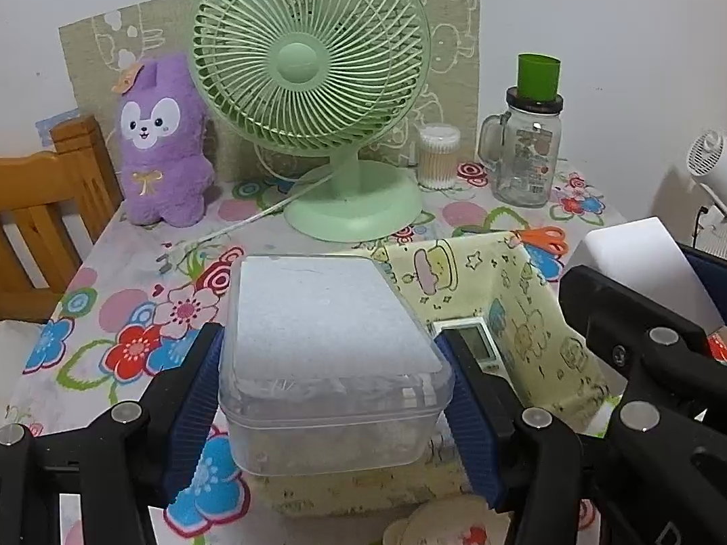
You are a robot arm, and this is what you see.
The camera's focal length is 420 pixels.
Does the charger fall inside the left half of the frame? no
If the purple plush slides right in the image, does the sideways gap between it and the cotton-swab jar get smaller? yes
If every pixel's x is replaced by the image width minus x, which side of the purple plush does the cotton-swab jar land on, right or left? left
If you set aside whichever of the charger and the green fan is farther from the camera, is the charger what remains? yes
To push the charger toward the green fan, which side of the charger does my hand go on, left or right, from the camera's view? right
Which would a lidar pulse from the camera bounce back from sooner: the purple plush or the charger? the charger
